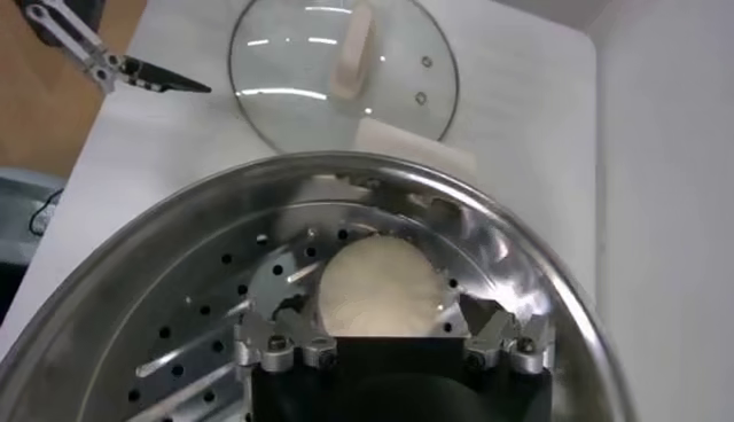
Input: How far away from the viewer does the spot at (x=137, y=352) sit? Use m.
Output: 0.214
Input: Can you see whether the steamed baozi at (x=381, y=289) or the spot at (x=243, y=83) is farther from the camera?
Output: spot at (x=243, y=83)
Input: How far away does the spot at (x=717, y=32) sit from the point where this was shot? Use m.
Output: 0.391
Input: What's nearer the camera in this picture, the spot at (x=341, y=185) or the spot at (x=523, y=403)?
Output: spot at (x=523, y=403)
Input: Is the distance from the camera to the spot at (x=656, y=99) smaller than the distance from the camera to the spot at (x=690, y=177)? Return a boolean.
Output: false
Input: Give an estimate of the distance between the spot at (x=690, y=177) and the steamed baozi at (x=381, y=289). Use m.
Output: 0.371
